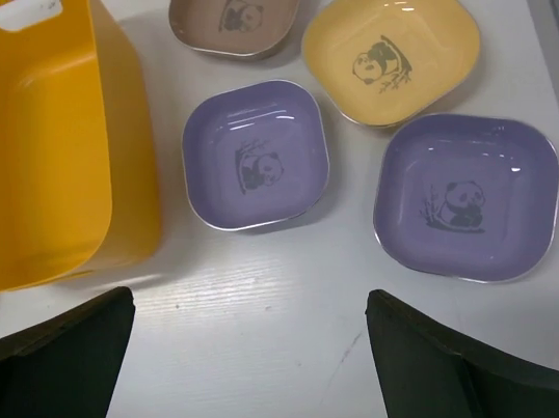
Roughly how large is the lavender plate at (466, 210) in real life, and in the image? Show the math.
Actual size ~ 14.2 cm
Edges: (455, 276), (481, 117)
Size in pixels = sqrt((481 - 455)**2 + (276 - 117)**2) = 161 px
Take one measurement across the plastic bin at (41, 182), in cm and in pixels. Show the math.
Actual size ~ 29.5 cm
Edges: (41, 22), (41, 282)
Size in pixels = 282 - 22 = 260 px
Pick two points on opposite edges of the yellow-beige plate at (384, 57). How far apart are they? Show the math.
Actual size ~ 15.8 cm
Edges: (305, 63), (475, 63)
Size in pixels = 475 - 305 = 170 px
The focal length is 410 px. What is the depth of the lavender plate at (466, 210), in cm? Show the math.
Distance = focal length * actual size / size in pixels = 410 * 14.2 / 161 = 36.2 cm
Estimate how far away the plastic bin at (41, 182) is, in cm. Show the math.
Distance = focal length * actual size / size in pixels = 410 * 29.5 / 260 = 46.5 cm
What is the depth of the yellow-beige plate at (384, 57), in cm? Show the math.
Distance = focal length * actual size / size in pixels = 410 * 15.8 / 170 = 38.1 cm
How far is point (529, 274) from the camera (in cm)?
36.0
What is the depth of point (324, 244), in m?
0.405
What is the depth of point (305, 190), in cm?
41.5
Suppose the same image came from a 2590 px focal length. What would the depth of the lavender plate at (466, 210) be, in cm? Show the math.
Distance = focal length * actual size / size in pixels = 2590 * 14.2 / 161 = 228.4 cm
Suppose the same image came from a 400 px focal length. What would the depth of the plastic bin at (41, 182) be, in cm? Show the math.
Distance = focal length * actual size / size in pixels = 400 * 29.5 / 260 = 45.4 cm
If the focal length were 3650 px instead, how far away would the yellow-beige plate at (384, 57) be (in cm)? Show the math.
Distance = focal length * actual size / size in pixels = 3650 * 15.8 / 170 = 339.2 cm
